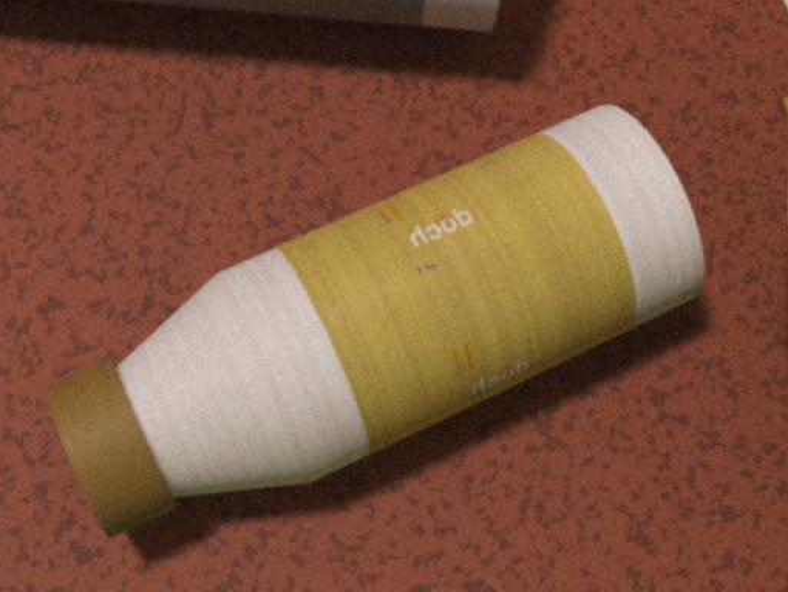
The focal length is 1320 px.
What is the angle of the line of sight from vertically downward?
20°

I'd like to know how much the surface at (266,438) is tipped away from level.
50°

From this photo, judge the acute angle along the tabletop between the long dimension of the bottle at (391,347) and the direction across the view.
26°

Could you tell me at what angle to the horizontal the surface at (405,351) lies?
34°

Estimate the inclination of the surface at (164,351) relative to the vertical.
55°

